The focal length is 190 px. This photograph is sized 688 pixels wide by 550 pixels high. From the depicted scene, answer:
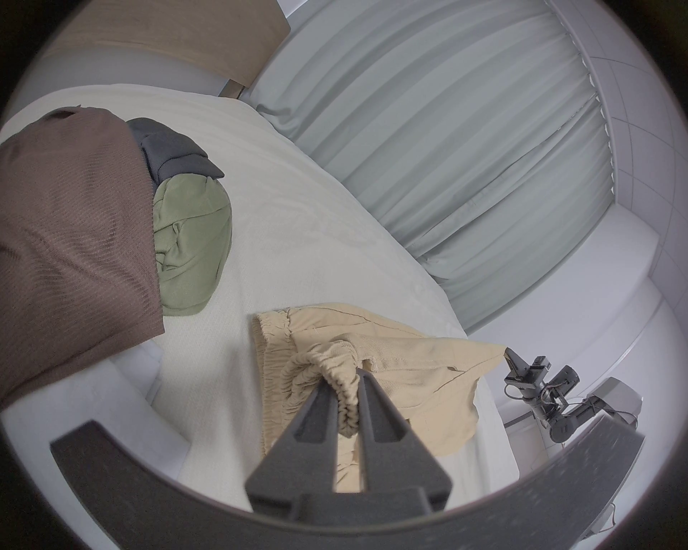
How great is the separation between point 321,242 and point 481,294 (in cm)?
180.1

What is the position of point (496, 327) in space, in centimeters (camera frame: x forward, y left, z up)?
(159.6, -162.5, -55.5)

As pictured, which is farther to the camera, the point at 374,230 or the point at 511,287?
the point at 511,287

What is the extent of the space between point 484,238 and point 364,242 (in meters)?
1.153

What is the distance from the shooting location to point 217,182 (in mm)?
179

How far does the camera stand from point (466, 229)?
45.68 inches

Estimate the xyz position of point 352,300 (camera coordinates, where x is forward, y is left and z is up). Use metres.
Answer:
(0.299, -0.013, -0.040)

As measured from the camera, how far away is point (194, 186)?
0.435ft

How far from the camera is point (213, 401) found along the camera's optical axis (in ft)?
0.310

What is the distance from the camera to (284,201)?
0.339m

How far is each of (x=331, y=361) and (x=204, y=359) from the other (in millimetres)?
102

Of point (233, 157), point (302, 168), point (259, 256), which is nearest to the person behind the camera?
point (259, 256)

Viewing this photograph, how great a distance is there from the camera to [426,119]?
75.9 centimetres

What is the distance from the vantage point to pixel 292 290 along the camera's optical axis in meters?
0.216

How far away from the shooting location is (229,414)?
96 millimetres

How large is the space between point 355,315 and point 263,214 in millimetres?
202

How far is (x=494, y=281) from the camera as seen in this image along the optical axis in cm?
141.9

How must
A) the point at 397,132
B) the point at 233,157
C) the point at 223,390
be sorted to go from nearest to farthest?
the point at 223,390 → the point at 233,157 → the point at 397,132

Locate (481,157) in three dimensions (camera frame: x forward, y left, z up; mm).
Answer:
(850, -841, 723)

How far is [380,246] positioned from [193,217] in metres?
0.638

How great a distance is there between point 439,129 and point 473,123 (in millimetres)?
228

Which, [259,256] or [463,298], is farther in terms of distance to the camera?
[463,298]
